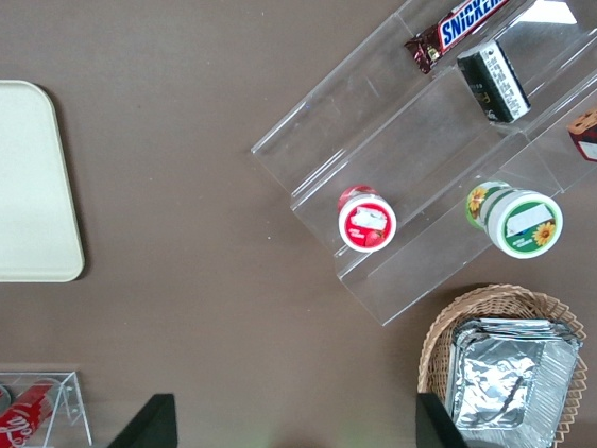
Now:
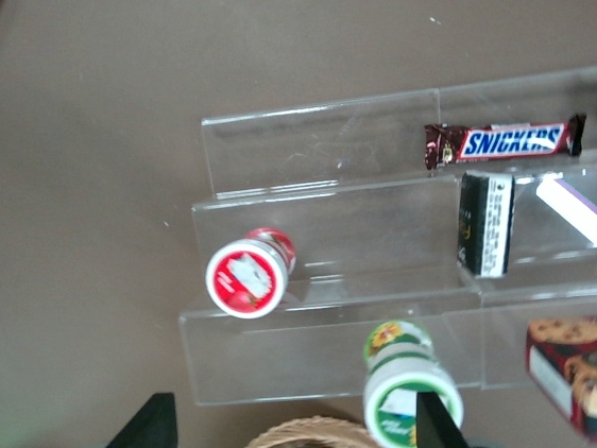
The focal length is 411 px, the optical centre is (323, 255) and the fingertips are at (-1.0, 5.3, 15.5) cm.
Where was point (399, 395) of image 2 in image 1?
[513, 220]
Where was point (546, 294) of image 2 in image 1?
[568, 100]
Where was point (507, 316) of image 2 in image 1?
[550, 135]
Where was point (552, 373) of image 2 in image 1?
out of view
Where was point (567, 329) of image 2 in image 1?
[596, 113]
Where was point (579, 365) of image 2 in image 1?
out of view
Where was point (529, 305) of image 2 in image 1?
[560, 116]
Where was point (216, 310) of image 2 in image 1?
[361, 256]
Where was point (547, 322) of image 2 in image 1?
[579, 118]
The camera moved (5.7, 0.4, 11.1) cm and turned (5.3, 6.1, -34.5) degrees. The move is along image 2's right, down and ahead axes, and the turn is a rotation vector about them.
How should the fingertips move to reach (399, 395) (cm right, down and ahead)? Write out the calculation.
Same point in image 1: (513, 220)
Lens distortion: small
Without the rotation = (513, 220) rotated by (-5.3, -6.1, 34.5) degrees = (442, 354)
Disparity in x = 442 - 399 = 43 px
Pixels from centre = 442 - 323 = 119 px
Depth = (focal length × move right - pixels from centre × move ahead) / disparity = (411 × 5.7 - 119 × 11.1) / 43 = (2342.7 - 1320.9) / 43 = 1021.8 / 43 = 23.8 cm
Right of the camera = (x - centre x) × depth / focal length = (399 - 323) × 23.8 / 411 = 4.4 cm
Down from the camera = (y - centre y) × depth / focal length = (395 - 255) × 23.8 / 411 = 8.1 cm
From the fingertips = (right, down, depth) - fingertips = (4.4, 8.1, 23.8) - (-1.0, 5.3, 15.5) = (5.4, 2.8, 8.3) cm
Between the fingers? no
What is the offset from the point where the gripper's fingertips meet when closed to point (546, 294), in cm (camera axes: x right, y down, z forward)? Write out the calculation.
Same point in image 1: (568, 100)
Lens distortion: small
Without the rotation = (568, 100) rotated by (-5.3, -6.1, 34.5) degrees = (541, 288)
Disparity in y = 288 - 294 = -6 px, too small to triangulate
Depth by eye ≈ 30.4 cm
Right of the camera ≈ 16.7 cm
Down from the camera ≈ 2.9 cm
From the fingertips = (right, down, depth) - fingertips = (16.7, 2.9, 30.4) - (-1.0, 5.3, 15.5) = (17.7, -2.4, 14.9) cm
Between the fingers? no
